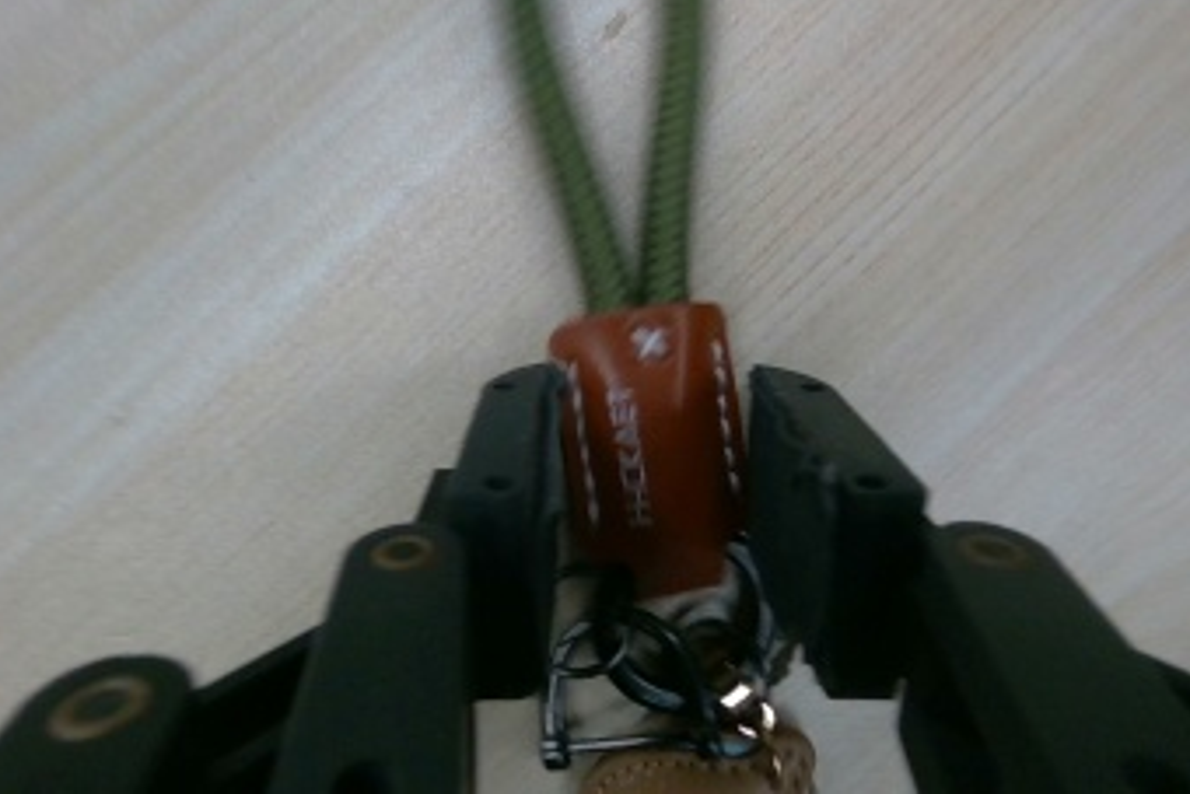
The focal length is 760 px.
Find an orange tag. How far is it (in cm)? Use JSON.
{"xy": [649, 428], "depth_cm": 9.4}
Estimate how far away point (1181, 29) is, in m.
0.113
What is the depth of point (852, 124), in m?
0.112
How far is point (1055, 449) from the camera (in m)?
0.116
